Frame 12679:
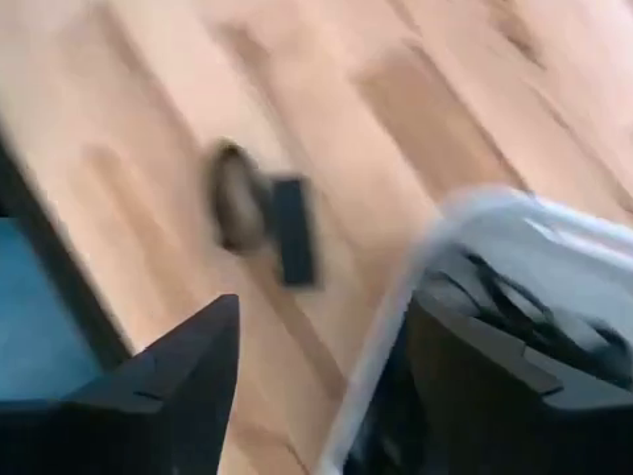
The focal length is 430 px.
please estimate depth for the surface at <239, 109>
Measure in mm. approximately 231 mm
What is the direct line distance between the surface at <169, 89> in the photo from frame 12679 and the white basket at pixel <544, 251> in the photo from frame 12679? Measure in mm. approximately 216 mm
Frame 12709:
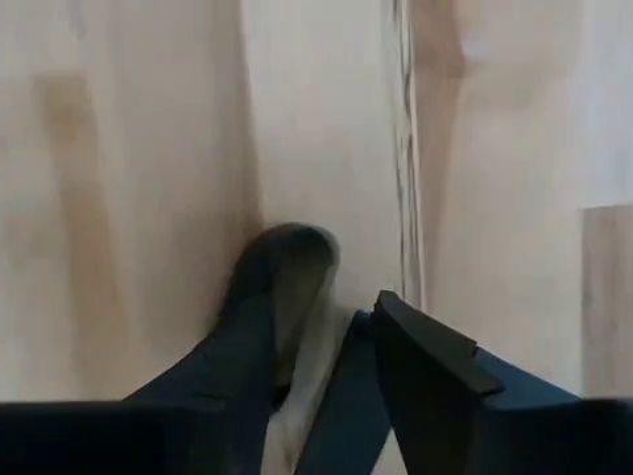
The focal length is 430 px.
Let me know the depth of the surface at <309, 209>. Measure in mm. approximately 121 mm
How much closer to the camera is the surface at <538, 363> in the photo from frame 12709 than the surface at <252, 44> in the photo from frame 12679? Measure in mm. 99 mm
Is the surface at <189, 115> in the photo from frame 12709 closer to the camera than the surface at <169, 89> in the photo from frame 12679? yep
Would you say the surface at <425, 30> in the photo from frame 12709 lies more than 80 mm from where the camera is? yep
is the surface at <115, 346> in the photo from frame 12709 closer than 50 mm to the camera nope
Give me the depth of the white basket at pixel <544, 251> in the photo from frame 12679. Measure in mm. approximately 225 mm
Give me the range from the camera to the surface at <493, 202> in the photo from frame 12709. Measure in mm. approximately 123 mm
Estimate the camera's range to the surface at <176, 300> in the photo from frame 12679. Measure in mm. approximately 234 mm
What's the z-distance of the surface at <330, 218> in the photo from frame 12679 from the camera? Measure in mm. approximately 229 mm
